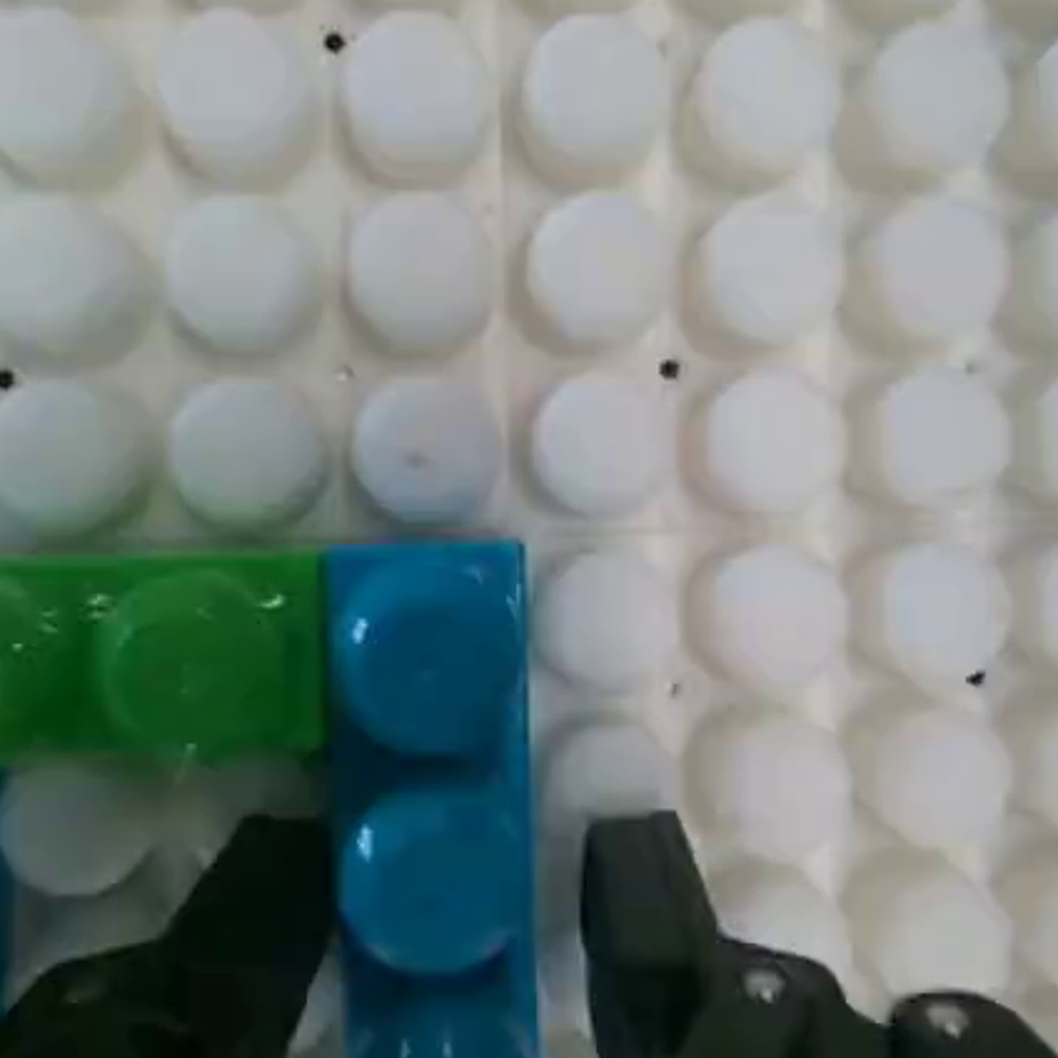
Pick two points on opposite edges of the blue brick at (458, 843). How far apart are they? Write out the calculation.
True size ≈ 2.7 cm
Edge pixels: (339, 848), (533, 840)
Size in the image = √((533 − 339)² + (848 − 840)²) = 194 px
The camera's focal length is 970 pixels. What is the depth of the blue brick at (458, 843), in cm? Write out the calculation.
Distance from the camera = focal length × true size ÷ size in the image = 970 × 2.7 ÷ 194 = 13.5 cm
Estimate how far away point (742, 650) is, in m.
0.175
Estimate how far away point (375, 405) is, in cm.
16.6
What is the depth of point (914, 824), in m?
0.181
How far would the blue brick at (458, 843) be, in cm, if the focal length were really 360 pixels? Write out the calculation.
Distance from the camera = focal length × true size ÷ size in the image = 360 × 2.7 ÷ 194 = 5.0 cm
